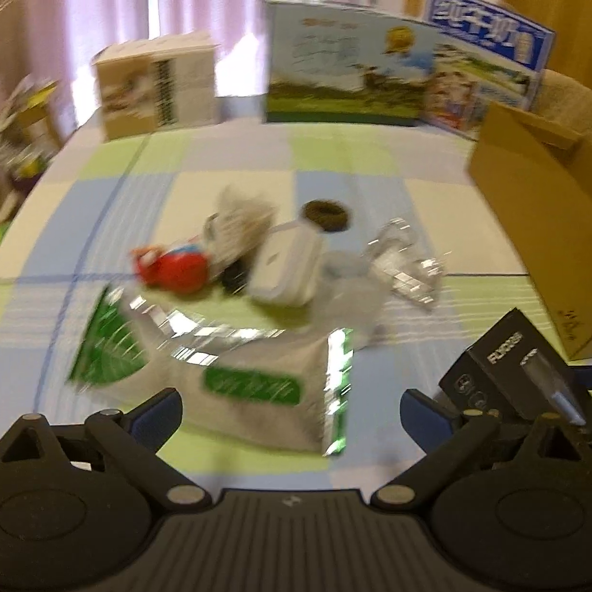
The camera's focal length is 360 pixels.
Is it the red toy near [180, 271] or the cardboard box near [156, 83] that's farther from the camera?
cardboard box
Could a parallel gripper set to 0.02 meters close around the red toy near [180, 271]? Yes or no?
no
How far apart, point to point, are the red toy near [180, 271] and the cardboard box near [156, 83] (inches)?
13.2
